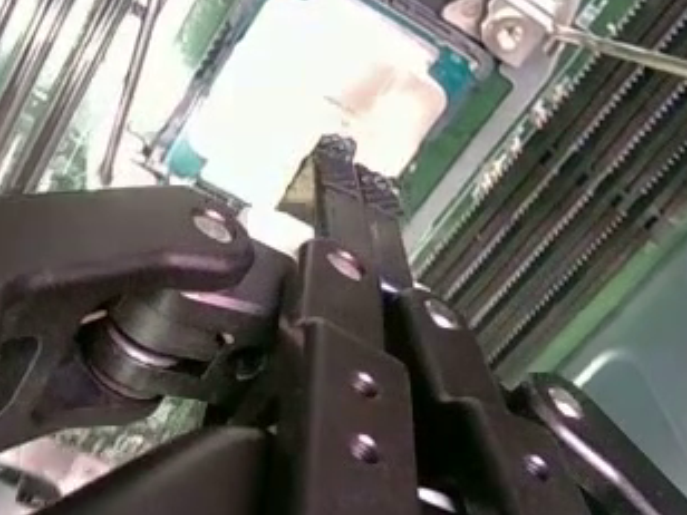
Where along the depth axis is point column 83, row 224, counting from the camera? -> 3.8 inches
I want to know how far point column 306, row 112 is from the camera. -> 7.2 inches
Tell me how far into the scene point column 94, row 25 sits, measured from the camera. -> 6.9 inches
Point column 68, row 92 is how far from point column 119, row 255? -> 3.9 inches
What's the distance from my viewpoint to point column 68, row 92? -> 7.2 inches
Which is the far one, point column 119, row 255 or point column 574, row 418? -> Point column 574, row 418
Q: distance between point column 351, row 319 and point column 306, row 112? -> 3.3 inches
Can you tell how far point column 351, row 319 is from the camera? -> 4.2 inches
